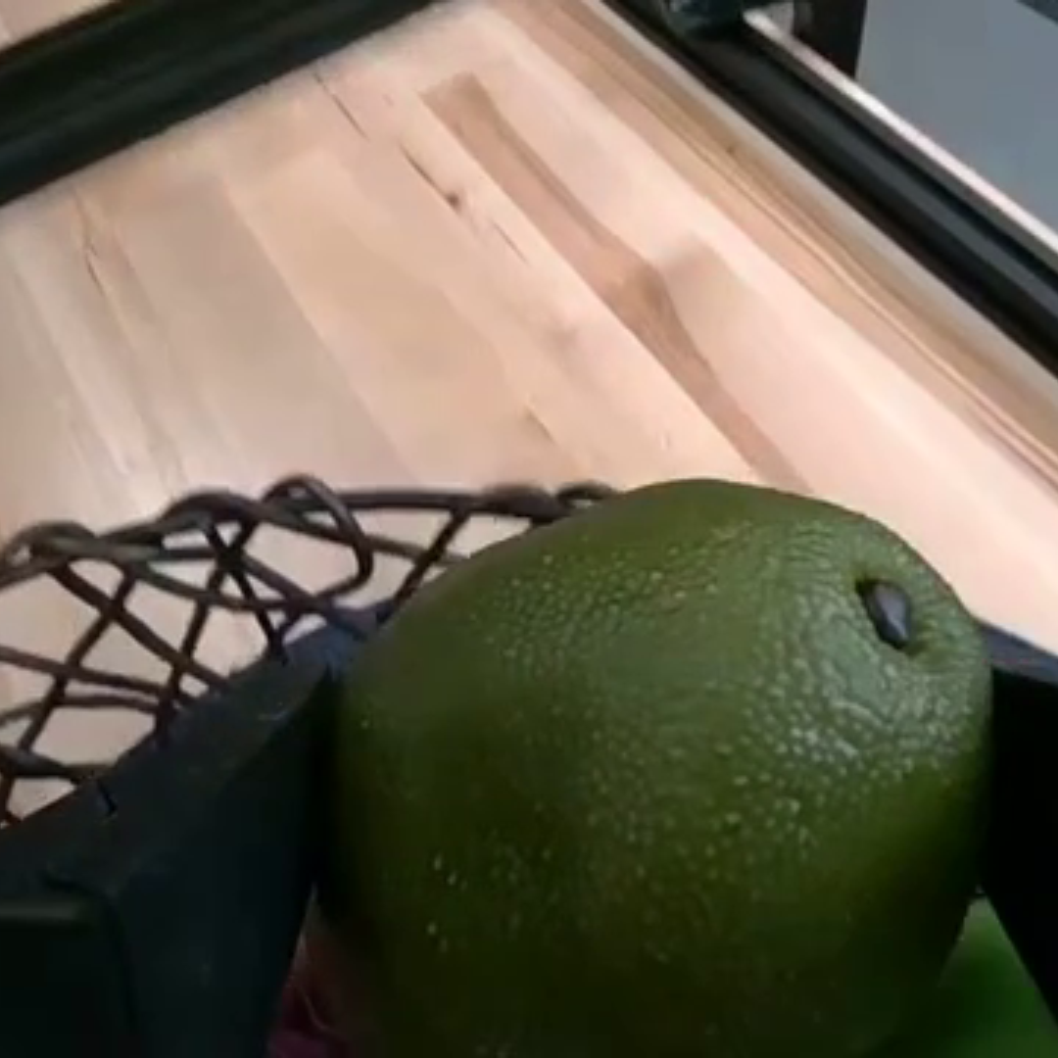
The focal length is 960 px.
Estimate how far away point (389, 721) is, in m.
0.09
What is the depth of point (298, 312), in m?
0.34
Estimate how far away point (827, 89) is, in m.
0.35
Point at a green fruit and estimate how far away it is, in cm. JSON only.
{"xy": [665, 709], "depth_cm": 7.8}
